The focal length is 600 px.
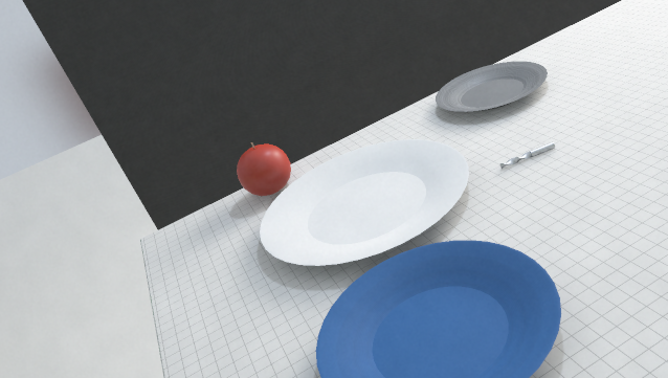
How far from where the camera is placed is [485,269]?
54.3cm

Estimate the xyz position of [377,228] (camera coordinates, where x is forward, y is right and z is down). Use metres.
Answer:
(0.681, 0.050, 0.046)

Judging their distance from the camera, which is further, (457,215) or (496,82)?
(496,82)

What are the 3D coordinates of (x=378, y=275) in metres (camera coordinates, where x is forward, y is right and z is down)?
(0.580, 0.043, 0.085)

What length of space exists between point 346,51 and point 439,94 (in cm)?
39.6

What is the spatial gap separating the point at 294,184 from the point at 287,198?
1.16 inches

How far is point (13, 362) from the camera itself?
2434 millimetres

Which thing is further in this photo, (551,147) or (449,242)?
(551,147)

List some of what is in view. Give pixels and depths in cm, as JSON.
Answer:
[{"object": "plate", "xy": [364, 202], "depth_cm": 74.2}]

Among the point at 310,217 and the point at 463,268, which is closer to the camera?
the point at 463,268

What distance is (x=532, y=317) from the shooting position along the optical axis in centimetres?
47.3

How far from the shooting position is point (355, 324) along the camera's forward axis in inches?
21.42

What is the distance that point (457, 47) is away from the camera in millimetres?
1354

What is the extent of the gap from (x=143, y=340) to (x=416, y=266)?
1899mm

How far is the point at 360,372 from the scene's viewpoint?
1.624ft

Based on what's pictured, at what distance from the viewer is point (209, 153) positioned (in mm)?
1236

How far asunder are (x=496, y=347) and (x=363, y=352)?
114 millimetres

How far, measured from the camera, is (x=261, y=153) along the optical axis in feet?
2.717
